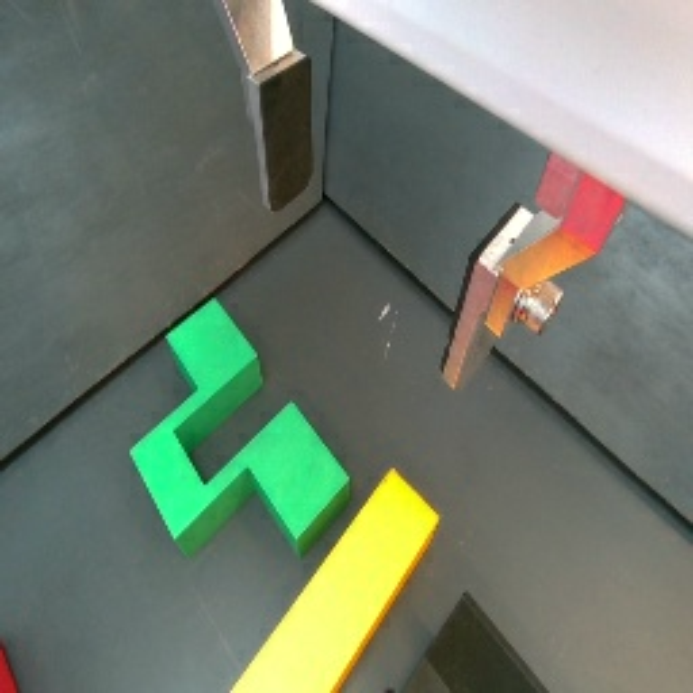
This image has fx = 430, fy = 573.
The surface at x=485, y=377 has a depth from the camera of 34.8 centimetres.
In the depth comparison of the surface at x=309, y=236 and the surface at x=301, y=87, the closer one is the surface at x=301, y=87.
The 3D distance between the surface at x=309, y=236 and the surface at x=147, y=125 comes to 16.0 centimetres.
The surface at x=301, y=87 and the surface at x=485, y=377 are 25.8 centimetres apart.
